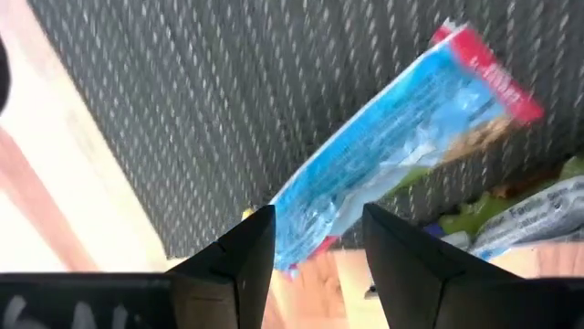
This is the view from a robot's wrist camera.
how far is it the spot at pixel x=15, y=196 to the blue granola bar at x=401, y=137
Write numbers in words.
Twenty-six centimetres.
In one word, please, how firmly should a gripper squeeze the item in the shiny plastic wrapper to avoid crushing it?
Gently
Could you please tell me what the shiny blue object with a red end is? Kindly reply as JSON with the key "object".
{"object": "wrapped snack bar"}
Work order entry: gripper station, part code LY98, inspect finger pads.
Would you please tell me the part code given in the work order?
It's LY98.
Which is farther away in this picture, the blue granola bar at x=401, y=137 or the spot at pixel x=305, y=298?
The spot at pixel x=305, y=298.
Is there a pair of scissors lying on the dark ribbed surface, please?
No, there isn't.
